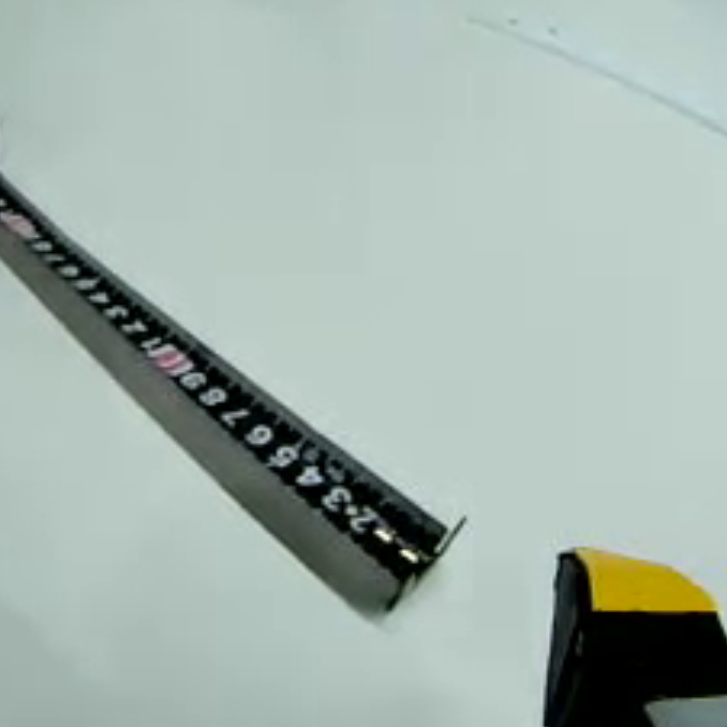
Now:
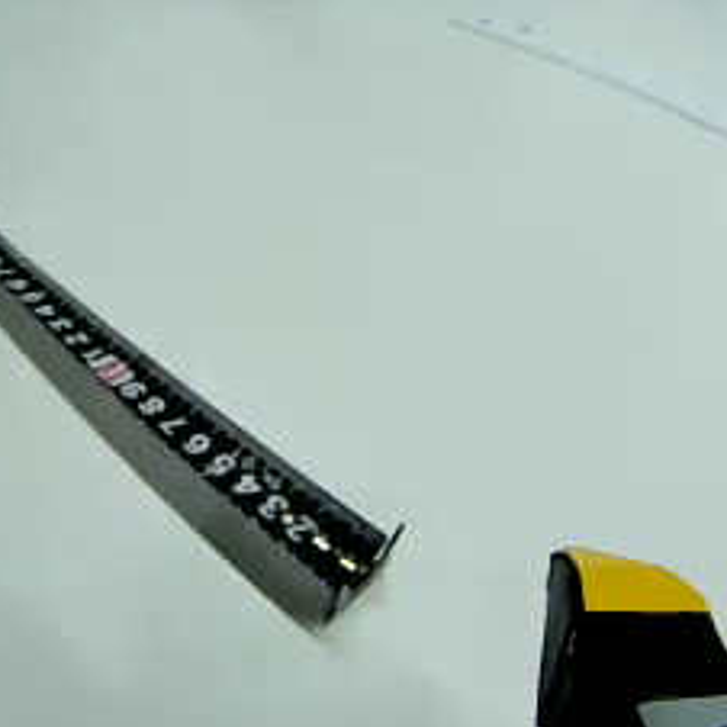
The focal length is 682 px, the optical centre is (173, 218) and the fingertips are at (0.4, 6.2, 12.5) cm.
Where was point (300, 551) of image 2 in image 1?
[364, 542]
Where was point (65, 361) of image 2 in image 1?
[122, 349]
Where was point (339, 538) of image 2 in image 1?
[402, 530]
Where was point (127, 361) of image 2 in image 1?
[186, 352]
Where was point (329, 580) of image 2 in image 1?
[394, 570]
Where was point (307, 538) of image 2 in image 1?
[370, 529]
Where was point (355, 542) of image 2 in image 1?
[417, 533]
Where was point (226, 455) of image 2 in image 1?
[289, 446]
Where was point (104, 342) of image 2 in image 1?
[162, 331]
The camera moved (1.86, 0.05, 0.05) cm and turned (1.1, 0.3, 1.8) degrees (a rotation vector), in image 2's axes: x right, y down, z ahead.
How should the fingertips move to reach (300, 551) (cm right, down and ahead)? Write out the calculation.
In image 1: (364, 542)
Lens distortion: too large to triangulate
Depth by eye ≈ 15.5 cm
Right of the camera ≈ 3.2 cm
Down from the camera ≈ 8.4 cm
From the fingertips = (right, down, depth) − fingertips = (3.2, 8.4, 15.5) − (0.4, 6.2, 12.5) = (2.8, 2.2, 3.0) cm
Between the fingers? no
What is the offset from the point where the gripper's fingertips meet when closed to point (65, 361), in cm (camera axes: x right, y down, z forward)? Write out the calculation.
In image 1: (122, 349)
Lens distortion: small
Corrected for the turn = (122, 349) rotated by (-1.1, -0.3, -1.8) degrees = (123, 364)
Disparity in x = 123 − 65 = 58 px
Pixels from centre = 123 − 173 = -50 px
Depth = (focal length × move right − pixels from centre × move ahead) ÷ disparity = (682 × 1.86 − (-50) × 0.05) ÷ 58 = (1268.52 − (-2.5)) ÷ 58 = 1271.02 ÷ 58 = 21.9 cm
Right of the camera = (x − centre x) × depth ÷ focal length = (65 − 173) × 21.9 ÷ 682 = -3.5 cm
Down from the camera = (y − centre y) × depth ÷ focal length = (361 − 218) × 21.9 ÷ 682 = 4.6 cm
From the fingertips = (right, down, depth) − fingertips = (-3.5, 4.6, 21.9) − (0.4, 6.2, 12.5) = (-3.9, -1.6, 9.4) cm
Between the fingers? no
